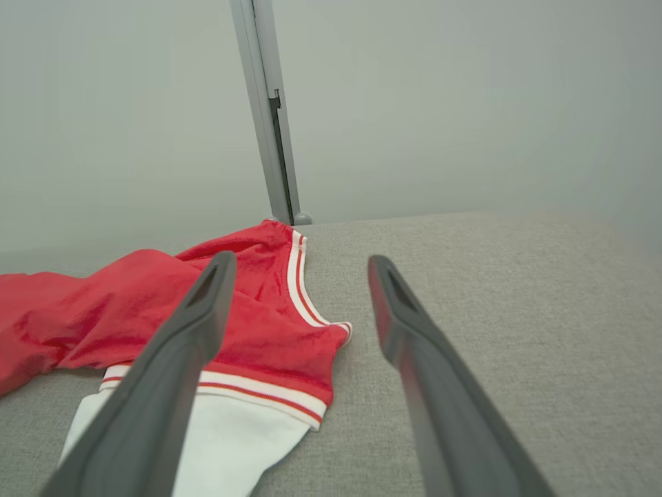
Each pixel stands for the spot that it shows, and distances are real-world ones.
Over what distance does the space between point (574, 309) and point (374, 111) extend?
47.6 cm

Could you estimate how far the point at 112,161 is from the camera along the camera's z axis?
681 millimetres

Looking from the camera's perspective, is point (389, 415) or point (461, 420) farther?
point (389, 415)

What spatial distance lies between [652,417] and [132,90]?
31.58 inches

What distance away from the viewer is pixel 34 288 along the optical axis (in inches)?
12.30

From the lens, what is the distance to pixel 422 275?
31.9 cm

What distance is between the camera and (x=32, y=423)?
20.9cm

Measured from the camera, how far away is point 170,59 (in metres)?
0.580

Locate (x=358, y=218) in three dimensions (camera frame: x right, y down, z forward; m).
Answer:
(0.058, -0.066, 0.742)

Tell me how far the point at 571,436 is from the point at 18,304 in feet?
1.417

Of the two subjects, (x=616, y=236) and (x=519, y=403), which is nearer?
(x=519, y=403)

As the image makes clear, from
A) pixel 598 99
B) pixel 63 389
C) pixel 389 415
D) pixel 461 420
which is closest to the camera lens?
pixel 461 420

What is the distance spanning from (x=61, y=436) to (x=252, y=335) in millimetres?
138

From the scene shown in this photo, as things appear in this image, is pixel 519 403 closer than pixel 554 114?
Yes

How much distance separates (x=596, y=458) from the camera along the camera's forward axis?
0.594 feet

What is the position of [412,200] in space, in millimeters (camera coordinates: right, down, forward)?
(167, -101, 716)

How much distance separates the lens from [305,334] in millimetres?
221

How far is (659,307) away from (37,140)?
39.46 inches

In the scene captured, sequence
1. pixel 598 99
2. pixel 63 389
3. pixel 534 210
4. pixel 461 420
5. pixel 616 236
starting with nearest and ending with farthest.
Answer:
pixel 461 420 → pixel 63 389 → pixel 616 236 → pixel 534 210 → pixel 598 99

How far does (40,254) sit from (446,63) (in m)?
0.711

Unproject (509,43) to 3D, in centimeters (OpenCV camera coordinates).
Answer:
(29.3, -33.7, 56.3)

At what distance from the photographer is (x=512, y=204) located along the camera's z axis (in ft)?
2.342

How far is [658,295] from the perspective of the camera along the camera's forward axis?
0.281 meters
